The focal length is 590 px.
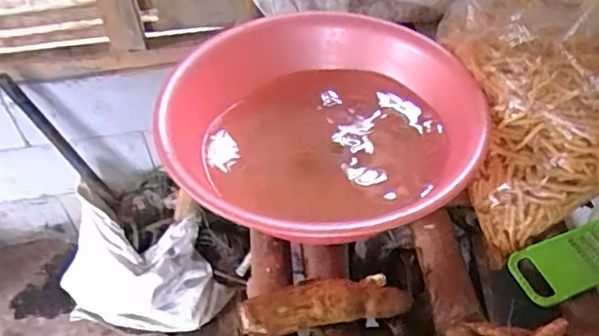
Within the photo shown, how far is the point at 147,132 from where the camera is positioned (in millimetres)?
1626

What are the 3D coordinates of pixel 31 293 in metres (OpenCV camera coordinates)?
(-0.769, 0.363, 1.774)

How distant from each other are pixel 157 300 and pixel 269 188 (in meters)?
0.864

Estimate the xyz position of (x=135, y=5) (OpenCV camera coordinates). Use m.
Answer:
(-0.391, -0.390, 1.473)

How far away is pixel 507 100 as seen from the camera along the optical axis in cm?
73.6

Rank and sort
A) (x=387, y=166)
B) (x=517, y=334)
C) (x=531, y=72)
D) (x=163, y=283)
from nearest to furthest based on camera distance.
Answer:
1. (x=517, y=334)
2. (x=531, y=72)
3. (x=387, y=166)
4. (x=163, y=283)

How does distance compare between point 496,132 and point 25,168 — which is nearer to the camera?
point 496,132

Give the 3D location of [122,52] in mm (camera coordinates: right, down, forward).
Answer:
(-424, -280, 1487)

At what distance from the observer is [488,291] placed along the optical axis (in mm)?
1001

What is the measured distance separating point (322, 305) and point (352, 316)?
1.46 inches

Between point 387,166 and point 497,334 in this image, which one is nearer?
point 497,334

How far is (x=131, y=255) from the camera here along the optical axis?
1.599 metres

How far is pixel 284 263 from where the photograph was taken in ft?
2.447

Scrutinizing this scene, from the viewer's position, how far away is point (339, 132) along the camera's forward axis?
836 mm

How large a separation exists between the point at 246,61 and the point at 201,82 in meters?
0.074

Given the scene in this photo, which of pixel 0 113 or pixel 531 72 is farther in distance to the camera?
pixel 0 113

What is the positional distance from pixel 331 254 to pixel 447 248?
15.5cm

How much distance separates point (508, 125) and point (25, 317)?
59.36 inches

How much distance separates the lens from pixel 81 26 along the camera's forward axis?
1501 mm

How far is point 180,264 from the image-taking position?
161.6 cm

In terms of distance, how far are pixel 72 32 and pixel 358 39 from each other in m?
0.891

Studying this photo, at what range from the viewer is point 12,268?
1.861m

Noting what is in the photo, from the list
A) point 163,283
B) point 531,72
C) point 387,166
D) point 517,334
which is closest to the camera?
point 517,334
